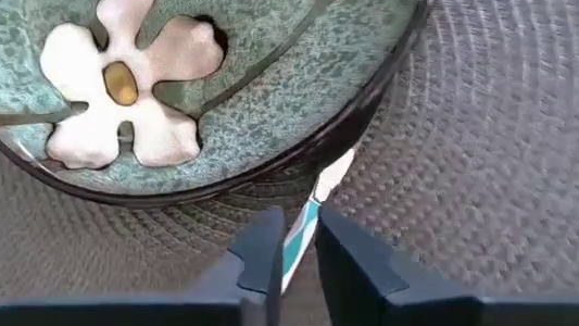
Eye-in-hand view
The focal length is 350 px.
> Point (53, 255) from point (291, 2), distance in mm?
Around 152 millimetres.
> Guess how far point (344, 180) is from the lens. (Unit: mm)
Around 134 millimetres.
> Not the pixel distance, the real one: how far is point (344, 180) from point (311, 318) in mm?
Around 53 millimetres.
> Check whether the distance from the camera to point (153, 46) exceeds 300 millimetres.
No.
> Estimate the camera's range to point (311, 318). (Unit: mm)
Around 132 millimetres.
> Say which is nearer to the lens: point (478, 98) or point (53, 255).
Point (478, 98).
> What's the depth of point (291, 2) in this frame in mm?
Around 139 millimetres.
